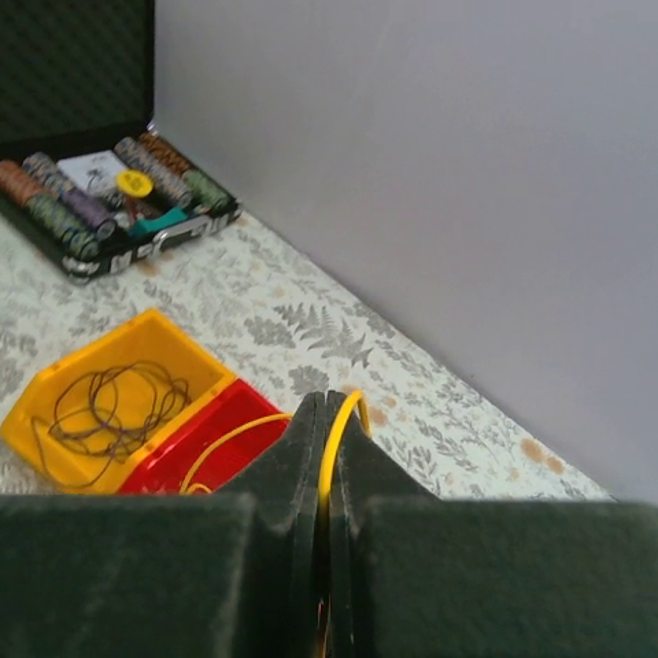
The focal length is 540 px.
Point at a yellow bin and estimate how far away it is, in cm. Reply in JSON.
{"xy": [148, 336], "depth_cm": 56.6}
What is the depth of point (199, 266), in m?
0.76
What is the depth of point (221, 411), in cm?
53.2
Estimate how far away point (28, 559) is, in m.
0.03
